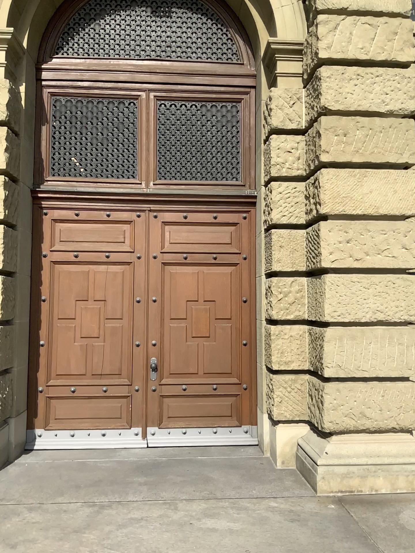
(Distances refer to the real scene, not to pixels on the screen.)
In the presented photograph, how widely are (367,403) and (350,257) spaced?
1.37 m

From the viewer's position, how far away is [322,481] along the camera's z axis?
400 cm

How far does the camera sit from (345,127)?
4.46 meters

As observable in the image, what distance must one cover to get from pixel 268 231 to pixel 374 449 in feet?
7.70

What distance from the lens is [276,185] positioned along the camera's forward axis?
4.94m

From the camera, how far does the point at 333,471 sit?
4.02 m

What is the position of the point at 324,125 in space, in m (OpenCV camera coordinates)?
(1.15, -1.42, 4.50)

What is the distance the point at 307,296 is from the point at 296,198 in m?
1.02

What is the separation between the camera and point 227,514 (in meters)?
3.59

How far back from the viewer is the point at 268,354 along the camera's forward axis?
4.91 metres

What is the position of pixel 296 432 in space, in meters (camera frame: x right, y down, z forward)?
(0.89, 1.60, 4.56)

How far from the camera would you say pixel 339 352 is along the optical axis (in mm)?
4316

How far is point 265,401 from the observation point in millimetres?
4980

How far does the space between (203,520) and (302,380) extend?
5.61ft

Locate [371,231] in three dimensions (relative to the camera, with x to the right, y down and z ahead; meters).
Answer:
(1.57, -0.37, 4.37)

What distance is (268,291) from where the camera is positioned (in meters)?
4.89

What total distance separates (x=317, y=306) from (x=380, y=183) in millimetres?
1321
